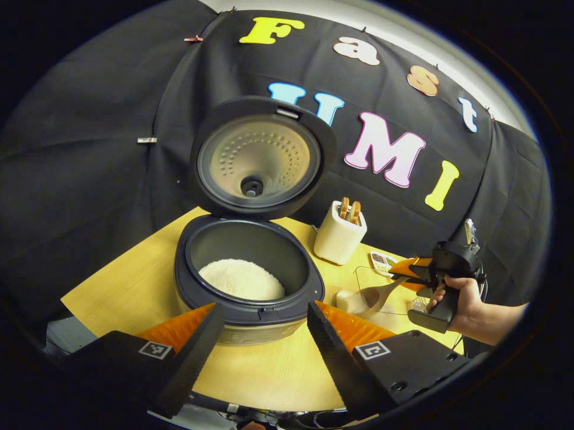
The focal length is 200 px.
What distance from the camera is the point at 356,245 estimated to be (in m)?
0.58

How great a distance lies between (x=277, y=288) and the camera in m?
0.35

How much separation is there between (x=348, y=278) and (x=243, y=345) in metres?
0.41

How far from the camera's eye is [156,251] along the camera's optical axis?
39.7cm

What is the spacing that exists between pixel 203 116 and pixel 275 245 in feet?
2.48

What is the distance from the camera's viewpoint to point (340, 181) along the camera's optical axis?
32.32 inches

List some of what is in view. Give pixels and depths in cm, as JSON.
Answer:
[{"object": "rice cooker", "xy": [248, 280], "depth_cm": 33.6}]

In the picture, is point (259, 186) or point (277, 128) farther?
point (259, 186)

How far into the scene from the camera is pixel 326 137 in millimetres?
270

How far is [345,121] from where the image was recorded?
0.72 meters

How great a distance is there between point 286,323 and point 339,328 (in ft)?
0.42

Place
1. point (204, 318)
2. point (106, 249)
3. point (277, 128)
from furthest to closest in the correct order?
point (106, 249)
point (277, 128)
point (204, 318)

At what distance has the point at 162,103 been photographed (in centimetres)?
62.1

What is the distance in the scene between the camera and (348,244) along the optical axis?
0.57 metres

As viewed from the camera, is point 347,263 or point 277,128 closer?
point 277,128

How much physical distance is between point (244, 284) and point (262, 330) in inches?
5.36

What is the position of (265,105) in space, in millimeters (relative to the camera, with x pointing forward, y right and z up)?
(212, -23, 164)

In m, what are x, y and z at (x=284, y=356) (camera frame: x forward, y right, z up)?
(0.254, 0.005, -0.288)
